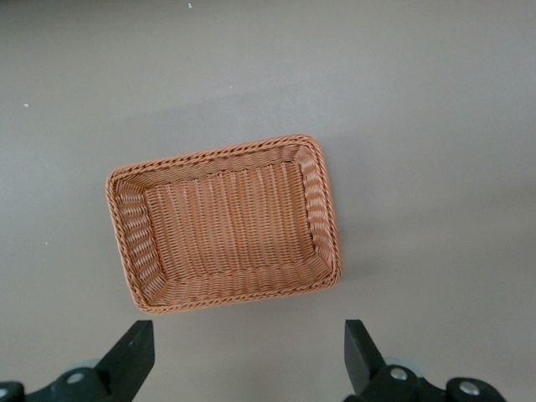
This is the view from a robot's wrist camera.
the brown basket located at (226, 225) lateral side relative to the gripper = left
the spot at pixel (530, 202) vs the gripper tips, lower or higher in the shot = higher
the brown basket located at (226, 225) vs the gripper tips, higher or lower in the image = higher
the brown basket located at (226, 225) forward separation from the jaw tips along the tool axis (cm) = 40.3
